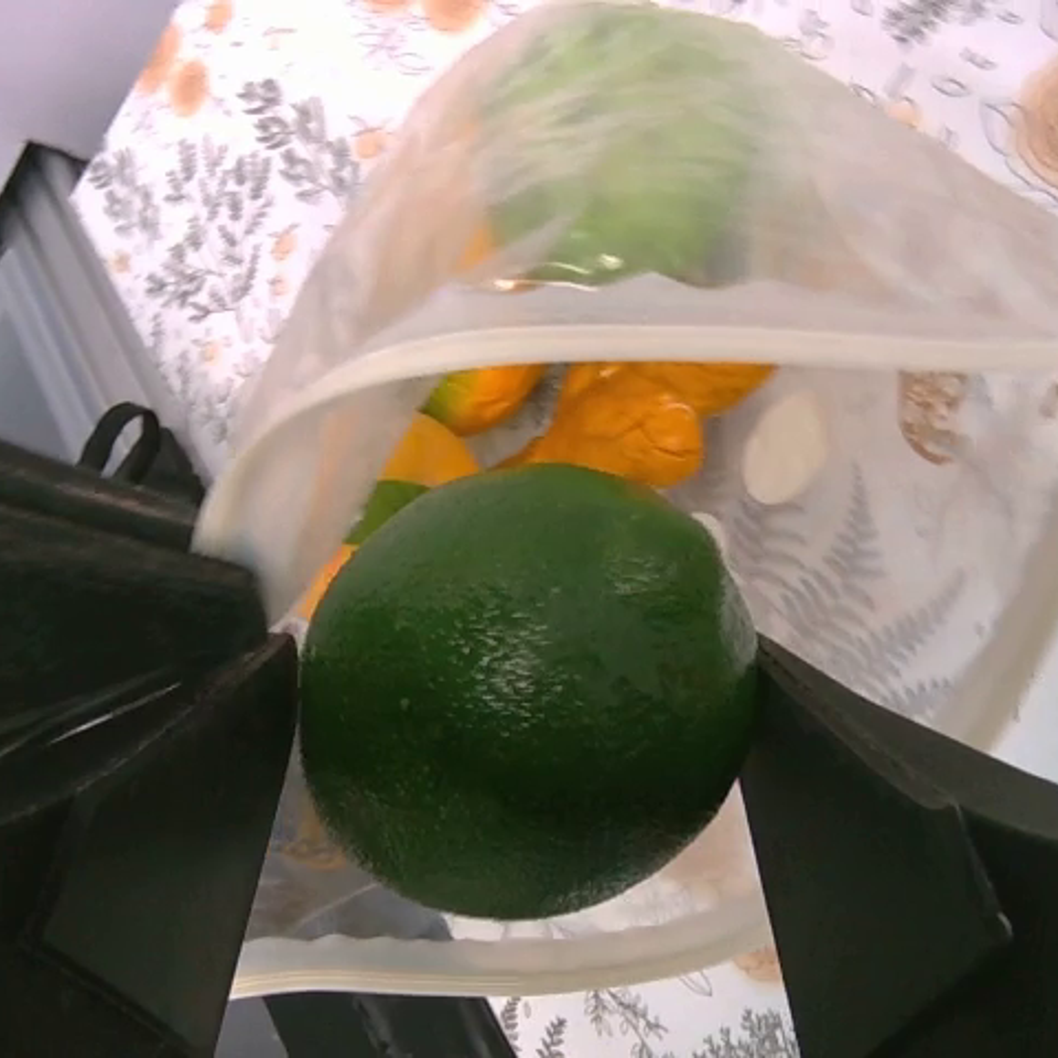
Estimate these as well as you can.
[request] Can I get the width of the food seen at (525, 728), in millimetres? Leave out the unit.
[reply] 63
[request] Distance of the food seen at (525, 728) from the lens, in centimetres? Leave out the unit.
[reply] 11
